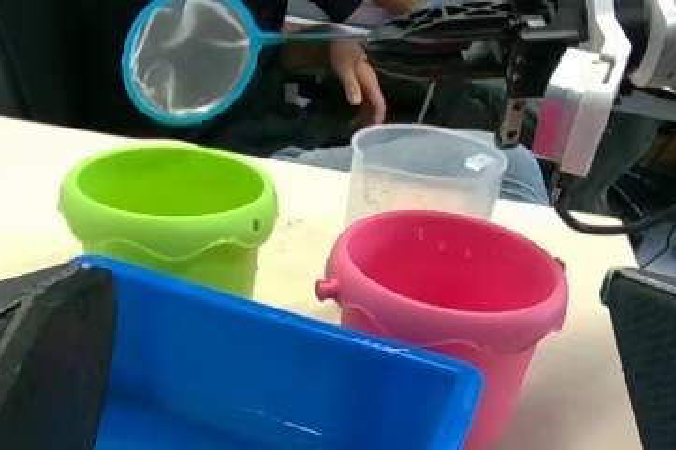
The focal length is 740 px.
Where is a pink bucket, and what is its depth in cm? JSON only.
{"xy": [454, 284], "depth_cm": 39.4}
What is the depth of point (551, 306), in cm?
32.3
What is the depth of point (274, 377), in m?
0.325
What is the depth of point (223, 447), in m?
0.339
